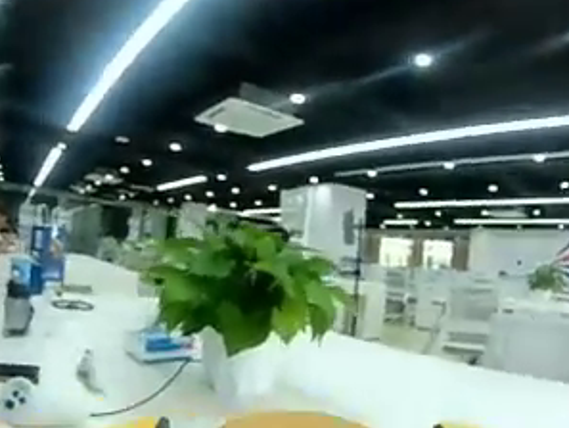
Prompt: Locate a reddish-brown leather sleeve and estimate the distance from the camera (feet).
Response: Not in view

Prompt: Less than 1 foot from the camera: is that where the potted plant seen at (240, 285) is?
Response: No

